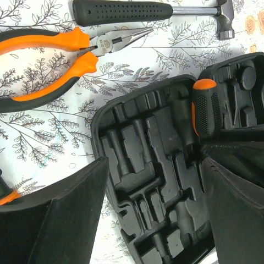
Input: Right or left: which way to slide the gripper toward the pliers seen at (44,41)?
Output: left
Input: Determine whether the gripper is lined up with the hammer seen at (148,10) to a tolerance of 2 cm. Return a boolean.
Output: False
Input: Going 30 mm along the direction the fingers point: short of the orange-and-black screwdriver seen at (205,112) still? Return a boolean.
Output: True
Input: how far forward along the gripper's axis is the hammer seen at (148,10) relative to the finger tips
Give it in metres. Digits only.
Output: 0.158
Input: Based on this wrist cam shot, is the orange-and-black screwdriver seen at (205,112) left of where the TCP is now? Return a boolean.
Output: False
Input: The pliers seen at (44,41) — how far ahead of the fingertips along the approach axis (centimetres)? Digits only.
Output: 8.6
